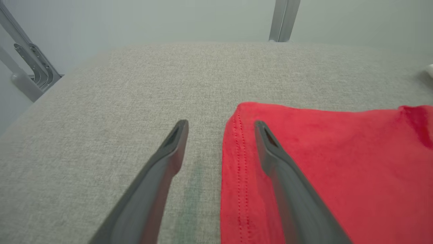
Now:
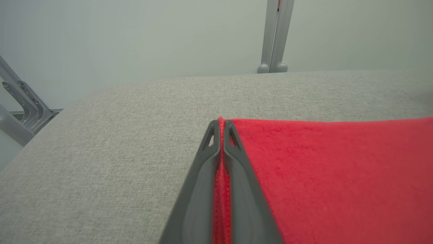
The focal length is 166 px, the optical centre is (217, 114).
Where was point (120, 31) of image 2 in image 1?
out of view
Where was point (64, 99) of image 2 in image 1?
[73, 65]
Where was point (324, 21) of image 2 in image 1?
[340, 4]
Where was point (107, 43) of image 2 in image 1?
[120, 10]
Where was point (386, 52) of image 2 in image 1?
[397, 43]
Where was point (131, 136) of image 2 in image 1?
[149, 87]
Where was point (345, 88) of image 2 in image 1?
[350, 63]
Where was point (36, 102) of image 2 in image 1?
[46, 66]
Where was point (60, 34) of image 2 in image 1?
out of view
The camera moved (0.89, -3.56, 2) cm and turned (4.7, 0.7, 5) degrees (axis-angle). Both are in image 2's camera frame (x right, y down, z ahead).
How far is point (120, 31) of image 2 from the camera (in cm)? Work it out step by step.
Match in image 1: out of view, so can't triangulate
Depth ≈ 51.6 cm
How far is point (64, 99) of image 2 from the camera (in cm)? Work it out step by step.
Match in image 1: (73, 65)
Lens distortion: too large to triangulate
Depth ≈ 69.4 cm
